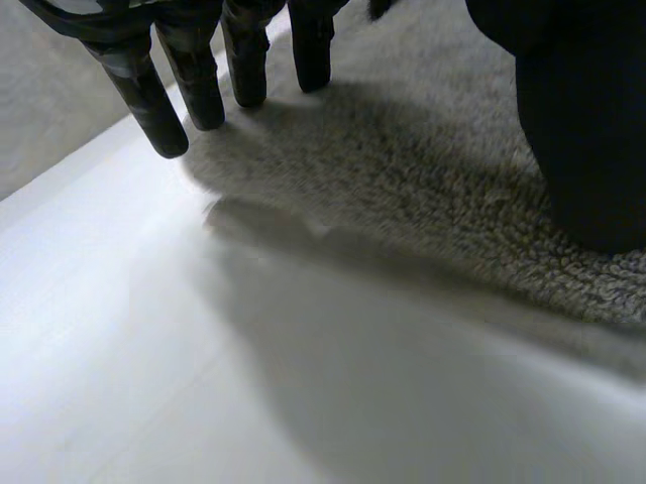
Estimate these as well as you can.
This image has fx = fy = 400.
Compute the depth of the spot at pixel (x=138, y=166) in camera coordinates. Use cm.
roughly 35.5 cm
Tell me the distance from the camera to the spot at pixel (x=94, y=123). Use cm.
roughly 56.7 cm
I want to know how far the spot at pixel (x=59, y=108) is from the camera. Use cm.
roughly 53.7 cm
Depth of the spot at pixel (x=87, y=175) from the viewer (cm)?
roughly 41.6 cm
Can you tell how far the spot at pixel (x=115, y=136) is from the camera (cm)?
roughly 51.0 cm
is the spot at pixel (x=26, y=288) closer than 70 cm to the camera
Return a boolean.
true
